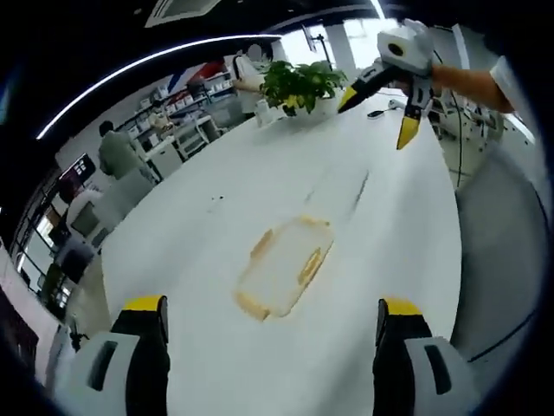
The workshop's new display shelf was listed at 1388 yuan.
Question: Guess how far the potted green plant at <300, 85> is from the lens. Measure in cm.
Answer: 60.9

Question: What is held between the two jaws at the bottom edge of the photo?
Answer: Nothing

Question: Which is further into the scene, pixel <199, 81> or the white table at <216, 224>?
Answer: pixel <199, 81>

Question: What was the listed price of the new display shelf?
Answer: The display shelf was listed at 1388 yuan.

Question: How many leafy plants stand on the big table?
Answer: One

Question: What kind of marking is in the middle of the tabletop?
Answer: A brownish, roughly rectangular outline

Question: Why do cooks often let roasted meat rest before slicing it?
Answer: Resting helps the meat keep more of its juices when it is cut.

